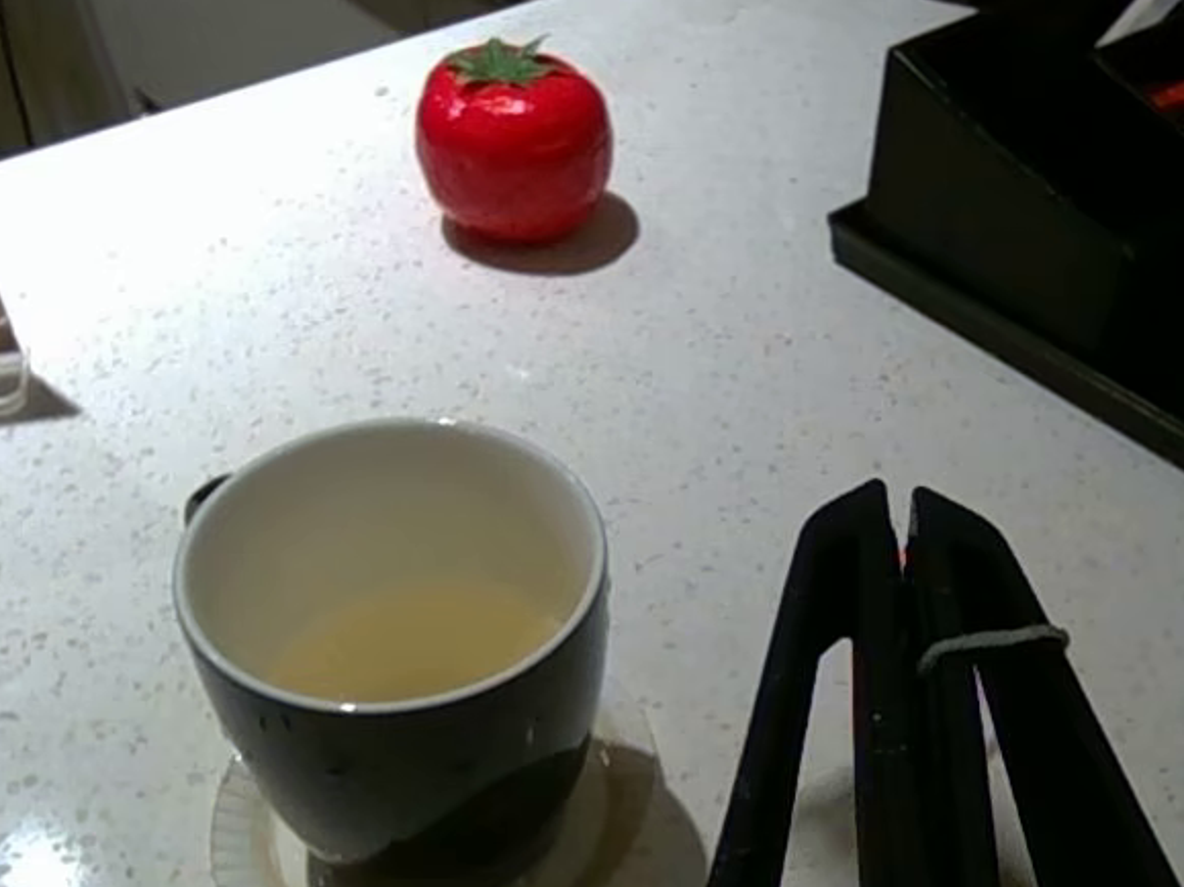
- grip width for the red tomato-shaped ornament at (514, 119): 7.3 centimeters.
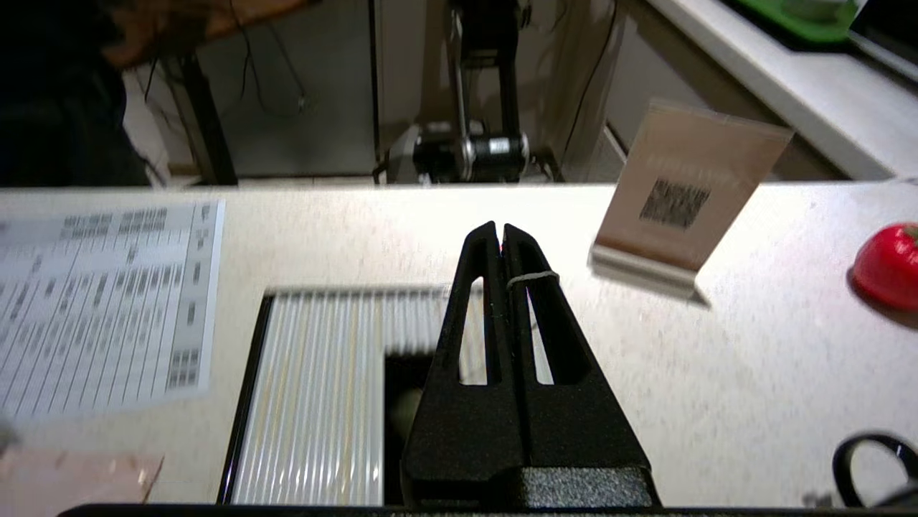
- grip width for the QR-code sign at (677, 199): 4.3 centimeters.
